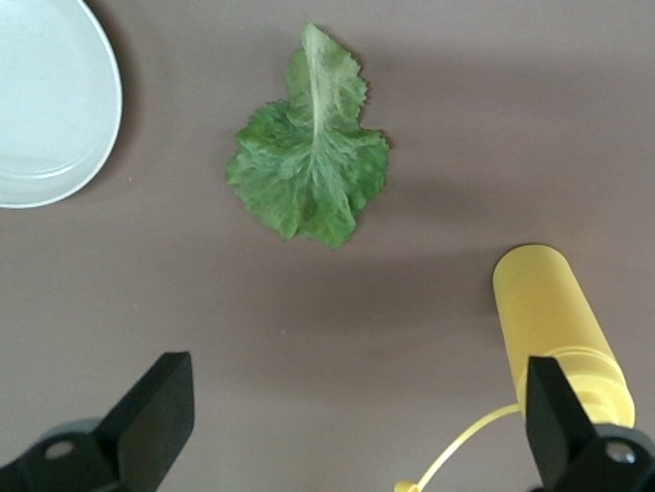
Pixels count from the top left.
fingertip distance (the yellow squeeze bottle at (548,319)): 22.5 cm
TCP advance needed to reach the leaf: 27.7 cm
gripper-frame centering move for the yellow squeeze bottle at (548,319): 10.5 cm to the right, 6.1 cm down
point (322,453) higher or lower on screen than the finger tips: Lower
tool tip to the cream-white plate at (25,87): 40.8 cm
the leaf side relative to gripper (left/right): Left
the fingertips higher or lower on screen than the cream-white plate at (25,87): Lower
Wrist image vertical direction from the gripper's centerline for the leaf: Up
